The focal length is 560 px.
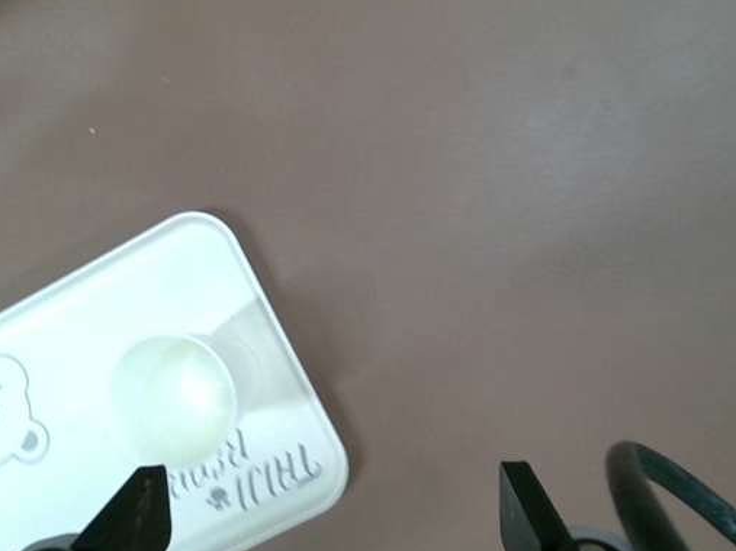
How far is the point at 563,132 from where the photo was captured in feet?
1.21

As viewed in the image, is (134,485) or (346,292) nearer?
(134,485)

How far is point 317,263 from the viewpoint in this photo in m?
0.38

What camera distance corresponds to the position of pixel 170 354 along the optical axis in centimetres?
38.8

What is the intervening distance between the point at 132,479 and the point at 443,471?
0.896 feet

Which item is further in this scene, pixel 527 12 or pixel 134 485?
pixel 527 12

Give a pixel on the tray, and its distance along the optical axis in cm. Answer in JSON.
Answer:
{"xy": [77, 338], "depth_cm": 39.4}

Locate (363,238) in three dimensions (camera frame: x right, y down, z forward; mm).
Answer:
(-3, -25, 381)

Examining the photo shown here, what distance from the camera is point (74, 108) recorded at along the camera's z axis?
15.61 inches

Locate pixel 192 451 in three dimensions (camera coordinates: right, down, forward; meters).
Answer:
(-0.118, 0.118, 0.378)

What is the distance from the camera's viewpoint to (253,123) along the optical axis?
0.39 m

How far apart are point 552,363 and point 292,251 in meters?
0.19

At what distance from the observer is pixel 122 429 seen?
372 mm

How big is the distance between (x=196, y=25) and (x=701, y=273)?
0.38 m

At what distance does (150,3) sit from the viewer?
15.43 inches

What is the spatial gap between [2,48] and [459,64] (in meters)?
0.33

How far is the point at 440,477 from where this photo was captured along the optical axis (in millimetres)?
377
